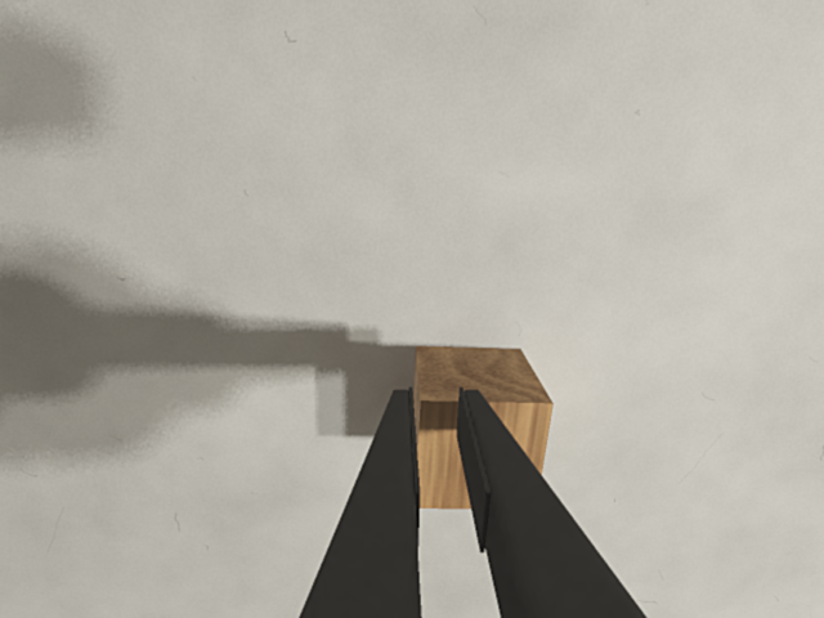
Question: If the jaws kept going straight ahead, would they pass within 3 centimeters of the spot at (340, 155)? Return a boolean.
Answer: False

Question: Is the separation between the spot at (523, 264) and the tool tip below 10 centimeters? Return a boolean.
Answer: True

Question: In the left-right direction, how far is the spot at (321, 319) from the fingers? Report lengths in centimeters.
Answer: 3.5 centimeters to the left.

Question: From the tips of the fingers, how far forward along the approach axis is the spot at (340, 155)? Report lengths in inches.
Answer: About 1.7 inches.

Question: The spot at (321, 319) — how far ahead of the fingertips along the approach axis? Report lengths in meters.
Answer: About 0.041 meters.

